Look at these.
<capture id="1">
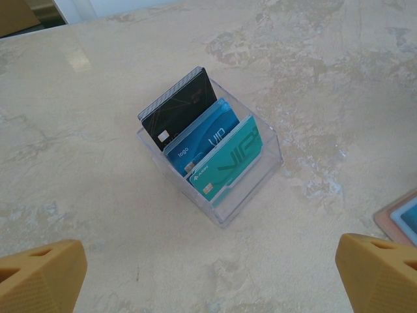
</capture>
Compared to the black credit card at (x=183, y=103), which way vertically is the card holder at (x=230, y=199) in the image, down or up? down
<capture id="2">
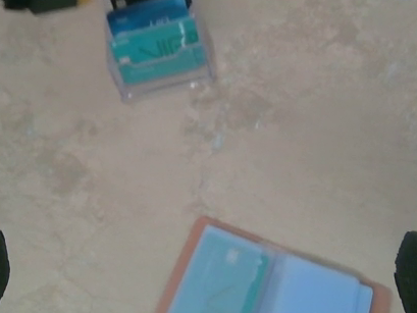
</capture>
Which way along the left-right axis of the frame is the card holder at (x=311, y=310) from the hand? right
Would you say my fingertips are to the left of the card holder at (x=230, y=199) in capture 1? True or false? true
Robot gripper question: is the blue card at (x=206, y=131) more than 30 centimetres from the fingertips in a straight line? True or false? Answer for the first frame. false
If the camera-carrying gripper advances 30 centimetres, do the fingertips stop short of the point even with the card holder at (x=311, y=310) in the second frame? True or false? false
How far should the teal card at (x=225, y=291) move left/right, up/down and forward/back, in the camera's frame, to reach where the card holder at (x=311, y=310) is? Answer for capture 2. right by 6.2 centimetres; down by 0.4 centimetres; back by 2.4 centimetres
